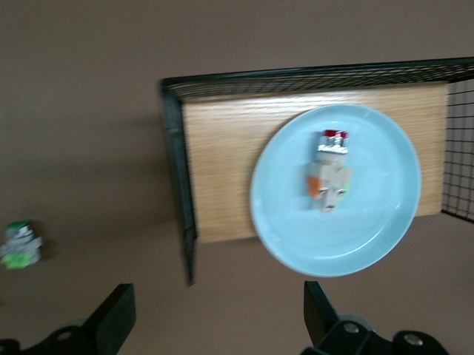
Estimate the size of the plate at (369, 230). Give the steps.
Real size ≈ 18.8 cm
Opposite edges: (335, 104), (335, 276)
Apparent size = 276 - 104 = 172 px
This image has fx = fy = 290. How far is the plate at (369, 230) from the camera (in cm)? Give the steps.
Distance = focal length · real size / apparent size = 290 · 18.8 / 172 = 31.7 cm
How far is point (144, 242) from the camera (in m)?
0.47
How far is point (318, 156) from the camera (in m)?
0.31
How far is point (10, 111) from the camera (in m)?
0.41
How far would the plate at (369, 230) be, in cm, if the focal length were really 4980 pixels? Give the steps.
Distance = focal length · real size / apparent size = 4980 · 18.8 / 172 = 544.3 cm
